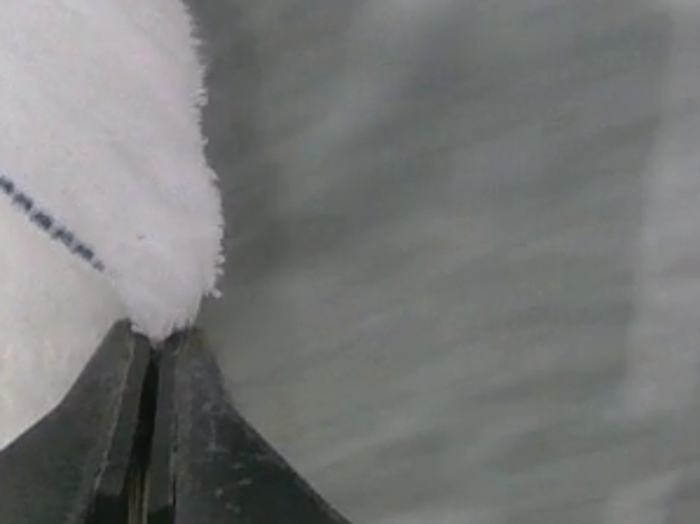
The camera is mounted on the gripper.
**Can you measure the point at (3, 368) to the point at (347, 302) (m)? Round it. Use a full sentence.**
Measured point to point, the point at (3, 368) and the point at (347, 302) are 0.06 m apart.

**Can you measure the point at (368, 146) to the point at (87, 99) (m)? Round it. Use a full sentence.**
Measured point to point, the point at (368, 146) and the point at (87, 99) are 0.05 m apart.

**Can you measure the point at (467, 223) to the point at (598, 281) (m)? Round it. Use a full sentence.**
Measured point to point, the point at (467, 223) and the point at (598, 281) are 0.03 m apart.

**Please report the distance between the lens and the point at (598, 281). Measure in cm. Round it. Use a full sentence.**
The z-distance from the camera to the point at (598, 281) is 19 cm.

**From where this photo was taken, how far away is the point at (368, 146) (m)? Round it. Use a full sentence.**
The camera sees the point at (368, 146) at a depth of 0.17 m.

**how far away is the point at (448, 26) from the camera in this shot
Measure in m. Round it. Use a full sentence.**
Looking through the camera, the point at (448, 26) is about 0.17 m away.

